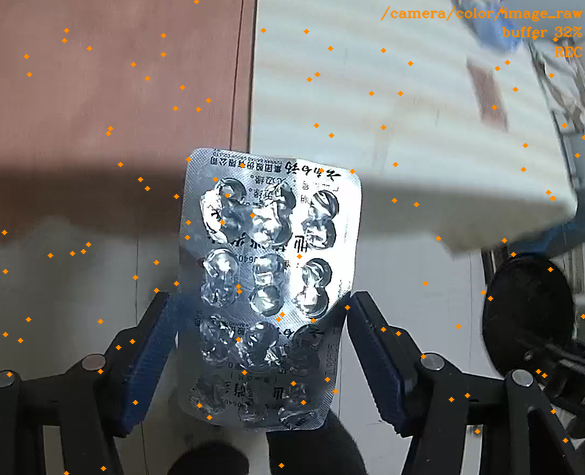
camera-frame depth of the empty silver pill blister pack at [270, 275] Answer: 11.5 centimetres
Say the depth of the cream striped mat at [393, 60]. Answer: 26.1 centimetres
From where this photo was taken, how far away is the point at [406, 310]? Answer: 105.4 centimetres
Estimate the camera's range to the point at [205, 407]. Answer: 11.6 centimetres
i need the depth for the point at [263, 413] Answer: 11.7 centimetres
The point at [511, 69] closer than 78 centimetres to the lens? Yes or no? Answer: yes
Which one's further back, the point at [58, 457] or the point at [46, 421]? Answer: the point at [58, 457]
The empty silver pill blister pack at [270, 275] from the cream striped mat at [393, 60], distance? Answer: 24.9 centimetres
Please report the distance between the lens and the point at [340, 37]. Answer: 24.7 centimetres
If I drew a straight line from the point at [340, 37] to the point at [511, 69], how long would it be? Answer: 28.3 centimetres
